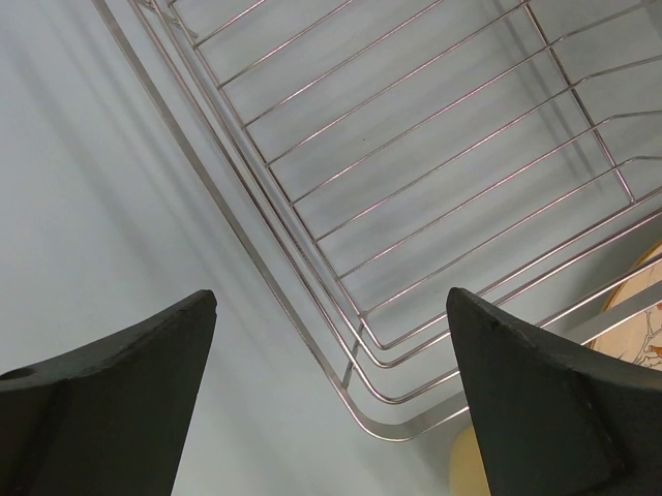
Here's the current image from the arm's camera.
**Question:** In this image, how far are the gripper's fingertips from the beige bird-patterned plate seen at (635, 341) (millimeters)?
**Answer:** 261 millimeters.

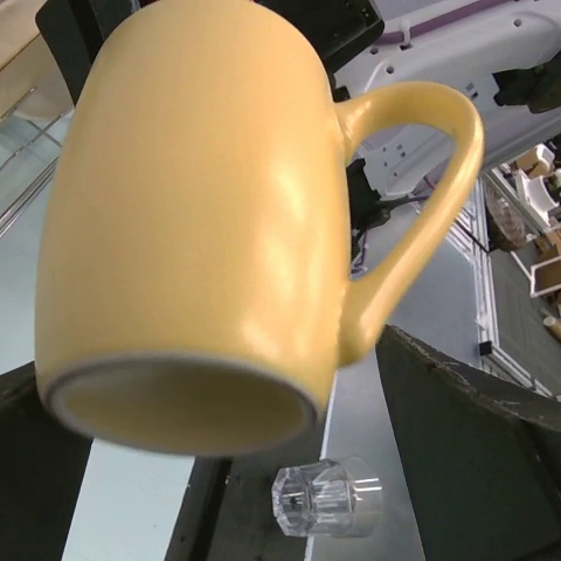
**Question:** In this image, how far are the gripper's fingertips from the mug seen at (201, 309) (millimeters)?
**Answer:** 72 millimeters.

